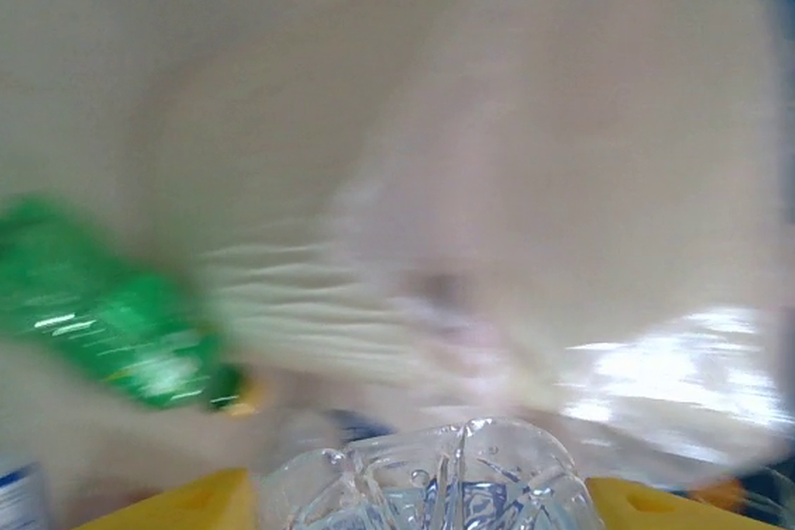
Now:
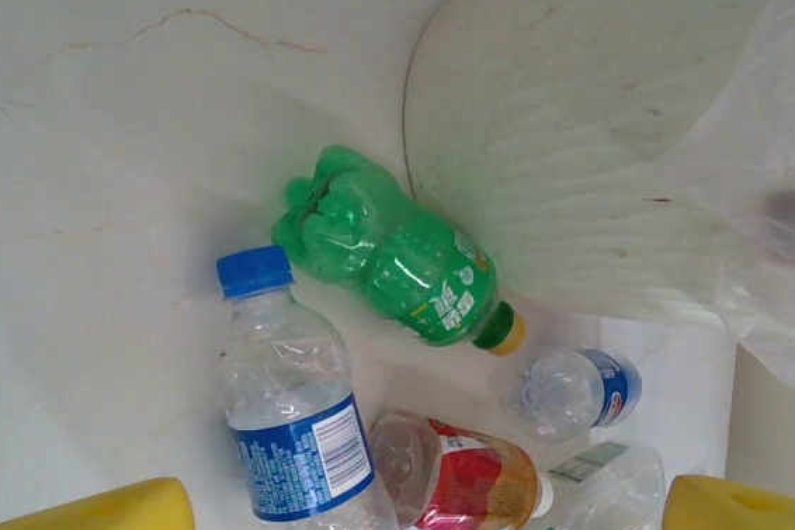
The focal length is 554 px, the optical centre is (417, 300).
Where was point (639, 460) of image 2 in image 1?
hidden
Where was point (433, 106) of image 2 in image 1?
[164, 165]
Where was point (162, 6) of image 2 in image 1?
out of view
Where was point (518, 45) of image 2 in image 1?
[241, 121]
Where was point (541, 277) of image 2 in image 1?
[266, 343]
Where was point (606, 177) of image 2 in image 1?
[305, 255]
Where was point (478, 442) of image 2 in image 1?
hidden
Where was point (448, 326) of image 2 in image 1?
[157, 391]
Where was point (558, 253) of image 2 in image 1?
[275, 321]
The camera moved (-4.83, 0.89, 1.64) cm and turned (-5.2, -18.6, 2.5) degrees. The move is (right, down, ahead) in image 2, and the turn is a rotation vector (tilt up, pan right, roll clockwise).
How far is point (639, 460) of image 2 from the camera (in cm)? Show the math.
Same point in image 1: hidden, so can't triangulate
Estimated depth ≈ 40.2 cm
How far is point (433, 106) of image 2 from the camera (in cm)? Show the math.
Same point in image 1: (164, 165)
Lens distortion: small
Without the rotation = (164, 165) rotated by (5.2, 18.6, -2.5) degrees = (350, 131)
Parallax in x = 350 − 433 = -83 px
Pixels from centre = 350 − 417 = -67 px
Depth = (focal length × move right − pixels from centre × move ahead) ÷ parallax = (554 × (-4.83) − (-67) × 1.64) ÷ (-83) = (-2675.82 − (-109.88)) ÷ (-83) = -2565.94 ÷ (-83) = 30.9 cm
